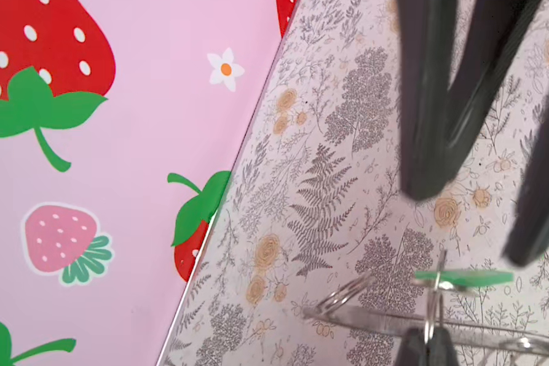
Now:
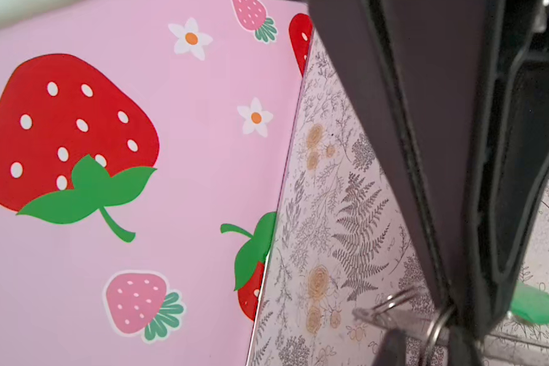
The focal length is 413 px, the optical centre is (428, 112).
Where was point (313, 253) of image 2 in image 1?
[266, 221]
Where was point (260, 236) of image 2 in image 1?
[209, 194]
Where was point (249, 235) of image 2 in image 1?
[197, 190]
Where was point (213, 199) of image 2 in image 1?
[164, 145]
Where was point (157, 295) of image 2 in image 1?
[84, 236]
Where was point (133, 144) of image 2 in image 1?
[85, 67]
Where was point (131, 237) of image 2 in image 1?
[65, 166]
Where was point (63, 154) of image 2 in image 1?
[1, 59]
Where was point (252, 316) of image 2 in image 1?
[187, 276]
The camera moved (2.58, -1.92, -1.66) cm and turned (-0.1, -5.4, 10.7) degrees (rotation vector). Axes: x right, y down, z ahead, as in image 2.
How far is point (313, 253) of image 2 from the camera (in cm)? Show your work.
Match in image 1: (266, 221)
Lens distortion: small, but non-square pixels can throw off triangulation
Depth by eye ≈ 56.2 cm
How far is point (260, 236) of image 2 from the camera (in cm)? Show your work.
Match in image 1: (209, 194)
Lens distortion: small, but non-square pixels can throw off triangulation
Depth by eye ≈ 65.0 cm
